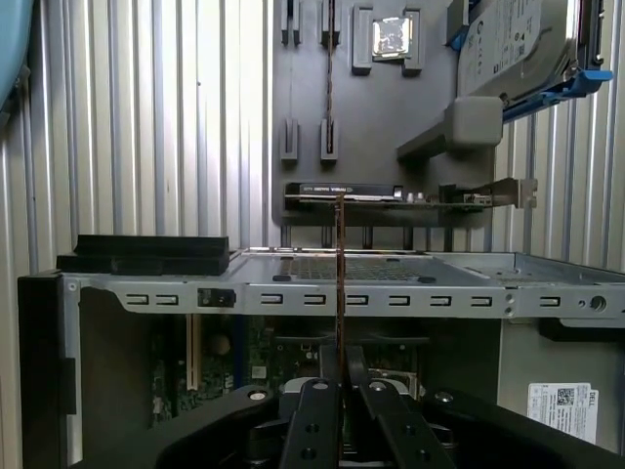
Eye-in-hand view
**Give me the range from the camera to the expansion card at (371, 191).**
29.0 cm

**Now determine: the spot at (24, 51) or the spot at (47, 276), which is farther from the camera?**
The spot at (24, 51)

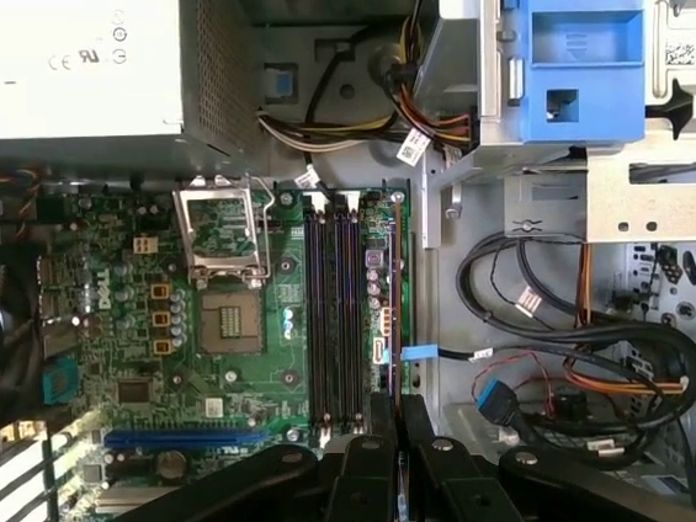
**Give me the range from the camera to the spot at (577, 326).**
30.0 cm

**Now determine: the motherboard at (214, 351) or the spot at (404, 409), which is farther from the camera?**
The motherboard at (214, 351)

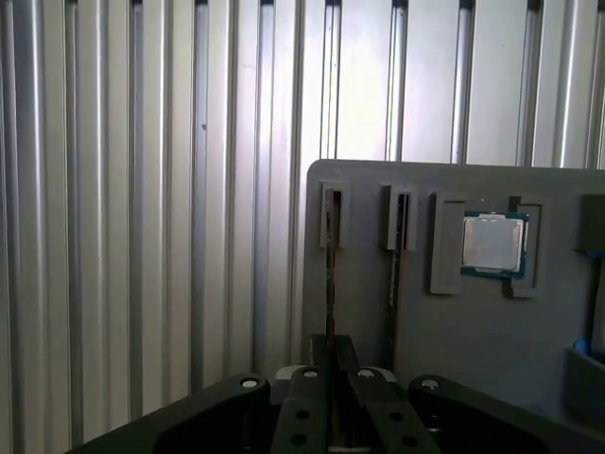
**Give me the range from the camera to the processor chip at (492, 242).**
21.1 cm

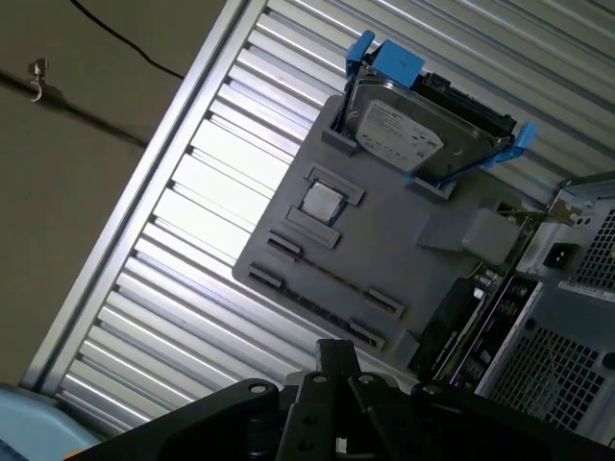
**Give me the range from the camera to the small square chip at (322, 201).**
36.1 cm

